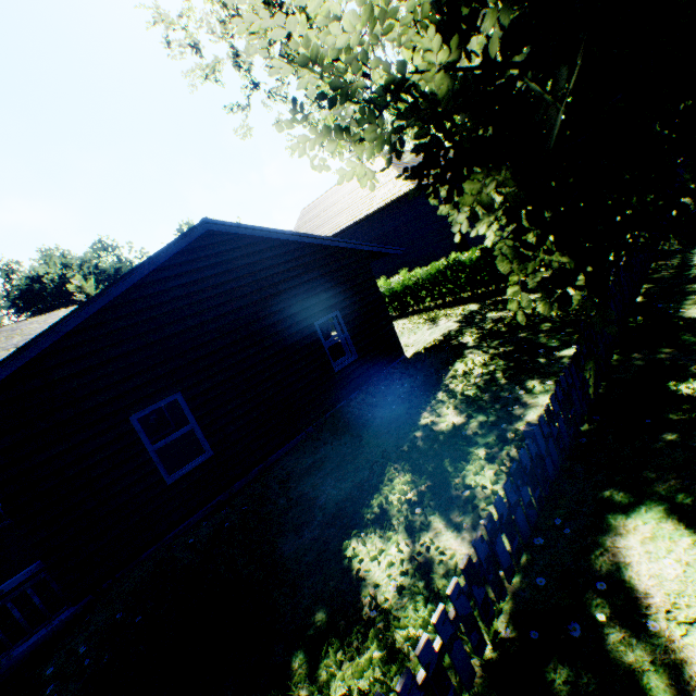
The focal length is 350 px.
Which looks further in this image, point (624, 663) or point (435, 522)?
point (435, 522)

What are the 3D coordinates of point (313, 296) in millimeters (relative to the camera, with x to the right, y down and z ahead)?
(-989, -1491, 10047)

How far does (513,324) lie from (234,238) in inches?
302

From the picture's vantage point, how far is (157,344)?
7.28m

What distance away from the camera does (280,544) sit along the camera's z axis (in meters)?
4.90

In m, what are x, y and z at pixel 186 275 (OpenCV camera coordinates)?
(-3.63, -1.62, 7.82)

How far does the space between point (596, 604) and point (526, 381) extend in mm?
4274

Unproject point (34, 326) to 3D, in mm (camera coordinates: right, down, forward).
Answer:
(-8248, -557, 9148)

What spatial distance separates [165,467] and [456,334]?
1029cm

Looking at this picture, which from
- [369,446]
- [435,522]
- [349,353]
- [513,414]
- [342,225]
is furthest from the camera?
[342,225]

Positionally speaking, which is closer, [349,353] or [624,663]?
[624,663]

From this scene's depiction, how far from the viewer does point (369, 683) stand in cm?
281

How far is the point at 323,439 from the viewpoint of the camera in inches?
299

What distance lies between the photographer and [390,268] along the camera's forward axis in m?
23.9

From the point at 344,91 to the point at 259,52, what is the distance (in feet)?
2.72

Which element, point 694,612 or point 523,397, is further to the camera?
point 523,397

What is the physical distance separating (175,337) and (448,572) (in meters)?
6.72

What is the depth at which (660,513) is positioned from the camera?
2.82 m

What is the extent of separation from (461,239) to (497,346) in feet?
35.8

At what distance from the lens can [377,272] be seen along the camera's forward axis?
2483cm

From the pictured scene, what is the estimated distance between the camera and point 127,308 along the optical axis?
7008 millimetres

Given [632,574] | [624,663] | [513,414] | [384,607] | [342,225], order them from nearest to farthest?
[624,663] < [632,574] < [384,607] < [513,414] < [342,225]

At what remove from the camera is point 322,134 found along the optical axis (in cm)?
134
